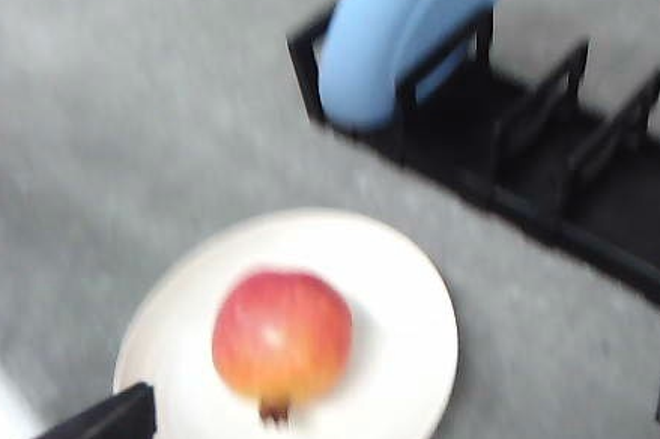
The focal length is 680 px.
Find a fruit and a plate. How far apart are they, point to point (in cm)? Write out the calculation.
Fruit: at (281, 337), depth: about 35.9 cm
Plate: at (409, 334), depth: about 41.4 cm
Difference in the image plane: about 6.8 cm
Depth difference = 41.4 - 35.9 = 5.5 cm
Distance = sqrt(difference in the image plane^2 + depth difference^2) = sqrt(6.8^2 + 5.5^2) = 8.7 cm
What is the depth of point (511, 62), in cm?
57.9
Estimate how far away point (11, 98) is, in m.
0.63
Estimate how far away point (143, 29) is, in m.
0.68
